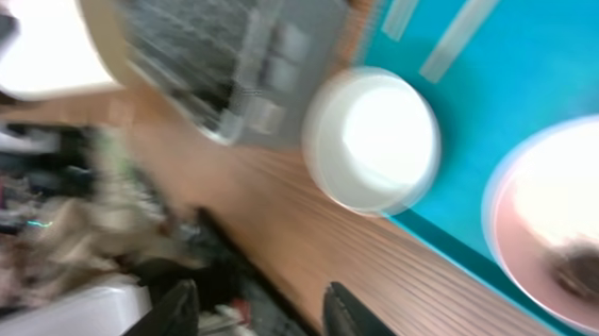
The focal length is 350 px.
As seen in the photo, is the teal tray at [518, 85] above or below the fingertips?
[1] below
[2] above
2
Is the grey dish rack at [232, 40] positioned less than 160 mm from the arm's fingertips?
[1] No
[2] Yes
1
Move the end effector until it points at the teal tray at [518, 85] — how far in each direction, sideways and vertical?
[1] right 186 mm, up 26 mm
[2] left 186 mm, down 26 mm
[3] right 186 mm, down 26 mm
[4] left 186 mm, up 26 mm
1
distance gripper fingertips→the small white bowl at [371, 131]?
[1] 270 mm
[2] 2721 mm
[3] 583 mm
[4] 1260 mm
1
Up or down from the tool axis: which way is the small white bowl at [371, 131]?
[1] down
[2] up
1
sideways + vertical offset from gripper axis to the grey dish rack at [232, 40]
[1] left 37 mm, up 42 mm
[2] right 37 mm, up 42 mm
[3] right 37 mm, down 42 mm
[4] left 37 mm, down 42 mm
1
